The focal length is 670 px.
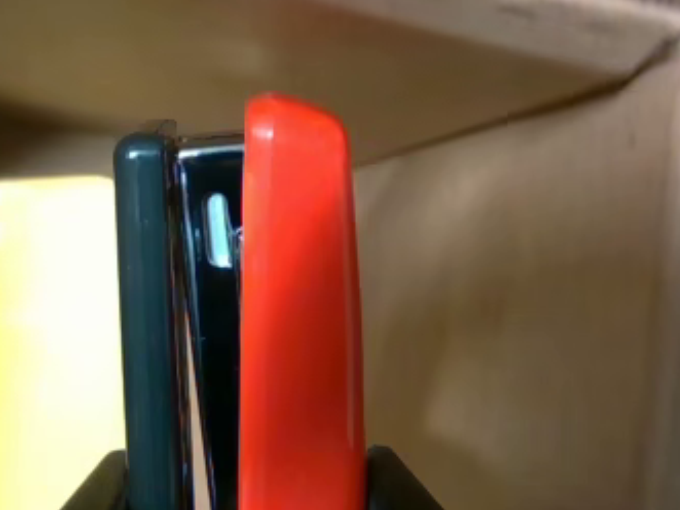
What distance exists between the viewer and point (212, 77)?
0.097 m

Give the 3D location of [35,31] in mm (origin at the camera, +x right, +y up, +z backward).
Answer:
(-41, 30, -85)

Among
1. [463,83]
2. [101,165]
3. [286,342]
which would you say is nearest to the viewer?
[286,342]

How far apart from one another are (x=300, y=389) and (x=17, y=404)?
0.088 m

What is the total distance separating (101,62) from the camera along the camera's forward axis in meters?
0.095

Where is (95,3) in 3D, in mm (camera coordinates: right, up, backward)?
(-28, 29, -74)

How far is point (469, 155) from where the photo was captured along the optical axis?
0.119 m

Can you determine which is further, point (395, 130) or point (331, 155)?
point (395, 130)

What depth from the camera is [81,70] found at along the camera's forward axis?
3.92 inches

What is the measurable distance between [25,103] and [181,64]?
1.93 inches

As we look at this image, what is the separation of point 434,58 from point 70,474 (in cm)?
10.9

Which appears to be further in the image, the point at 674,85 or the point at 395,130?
the point at 395,130

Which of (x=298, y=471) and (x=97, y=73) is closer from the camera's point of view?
(x=298, y=471)

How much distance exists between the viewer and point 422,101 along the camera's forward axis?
103mm

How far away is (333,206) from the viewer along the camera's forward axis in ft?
0.229

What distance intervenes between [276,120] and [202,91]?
1.64 inches

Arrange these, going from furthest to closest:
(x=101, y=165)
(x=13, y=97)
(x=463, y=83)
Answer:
(x=101, y=165)
(x=13, y=97)
(x=463, y=83)

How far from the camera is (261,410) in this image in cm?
6.8

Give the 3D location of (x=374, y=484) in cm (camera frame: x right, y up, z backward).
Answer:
(0.4, -2.6, -7.8)

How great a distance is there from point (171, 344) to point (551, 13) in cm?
5.2

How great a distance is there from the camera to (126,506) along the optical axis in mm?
76

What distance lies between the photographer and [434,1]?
70 millimetres
